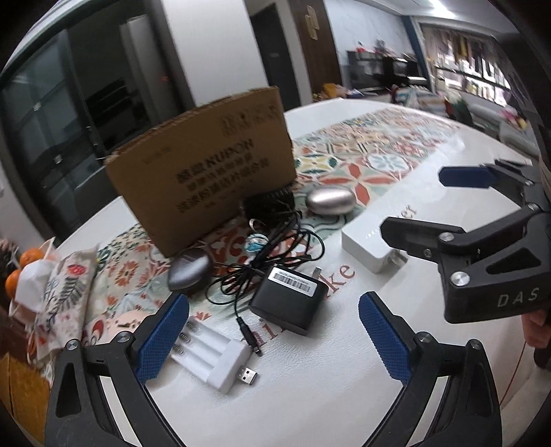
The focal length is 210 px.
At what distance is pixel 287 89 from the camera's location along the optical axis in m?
2.736

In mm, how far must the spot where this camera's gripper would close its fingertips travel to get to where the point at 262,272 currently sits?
49

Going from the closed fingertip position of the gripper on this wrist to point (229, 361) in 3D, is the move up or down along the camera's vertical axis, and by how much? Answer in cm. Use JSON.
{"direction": "down", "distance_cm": 6.2}

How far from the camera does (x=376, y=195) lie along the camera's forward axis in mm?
261

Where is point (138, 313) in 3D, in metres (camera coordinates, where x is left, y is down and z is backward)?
(0.134, 0.080, -0.169)

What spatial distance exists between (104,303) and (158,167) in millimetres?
218

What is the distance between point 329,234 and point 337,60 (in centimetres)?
330.9

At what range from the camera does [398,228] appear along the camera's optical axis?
0.319 ft

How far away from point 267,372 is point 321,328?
5.7 centimetres

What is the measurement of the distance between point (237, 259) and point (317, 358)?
138 millimetres

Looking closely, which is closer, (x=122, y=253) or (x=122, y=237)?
(x=122, y=253)

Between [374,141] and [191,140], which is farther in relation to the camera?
[374,141]

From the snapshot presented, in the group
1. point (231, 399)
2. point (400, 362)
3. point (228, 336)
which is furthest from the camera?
point (228, 336)

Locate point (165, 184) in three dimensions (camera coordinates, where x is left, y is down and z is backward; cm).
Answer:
(11.8, -5.4, -20.8)

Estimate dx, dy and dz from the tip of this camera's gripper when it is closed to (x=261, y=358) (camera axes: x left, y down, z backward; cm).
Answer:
(0.9, 6.6, -1.9)

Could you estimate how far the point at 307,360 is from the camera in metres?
0.141

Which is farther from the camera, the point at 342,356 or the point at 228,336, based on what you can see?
the point at 228,336

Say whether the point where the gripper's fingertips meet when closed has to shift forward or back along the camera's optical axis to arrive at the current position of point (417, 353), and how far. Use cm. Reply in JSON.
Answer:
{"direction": "back", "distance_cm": 7.4}

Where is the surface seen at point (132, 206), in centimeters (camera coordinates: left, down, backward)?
(15.5, -3.1, -19.5)

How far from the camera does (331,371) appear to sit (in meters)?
0.130

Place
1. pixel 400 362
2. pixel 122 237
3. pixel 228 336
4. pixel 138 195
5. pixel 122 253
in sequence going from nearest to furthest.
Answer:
pixel 400 362
pixel 228 336
pixel 138 195
pixel 122 253
pixel 122 237

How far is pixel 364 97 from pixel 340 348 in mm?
3297

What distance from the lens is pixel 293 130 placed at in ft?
1.747

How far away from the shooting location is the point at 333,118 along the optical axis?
56.0cm

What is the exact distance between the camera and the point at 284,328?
165 mm

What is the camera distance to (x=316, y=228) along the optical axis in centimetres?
24.1

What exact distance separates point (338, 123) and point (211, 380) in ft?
2.019
